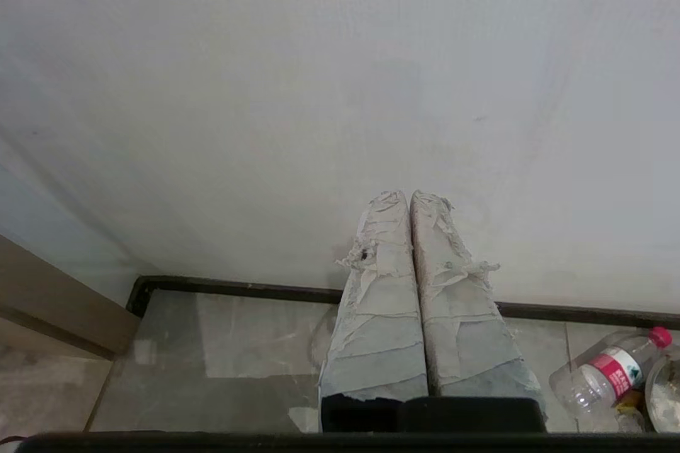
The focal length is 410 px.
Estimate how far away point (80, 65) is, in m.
0.36
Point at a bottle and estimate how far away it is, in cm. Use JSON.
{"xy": [604, 378], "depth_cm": 64.2}
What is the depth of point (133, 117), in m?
0.41
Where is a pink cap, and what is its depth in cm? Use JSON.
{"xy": [660, 337], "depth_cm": 68.7}
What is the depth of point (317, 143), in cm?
41.6
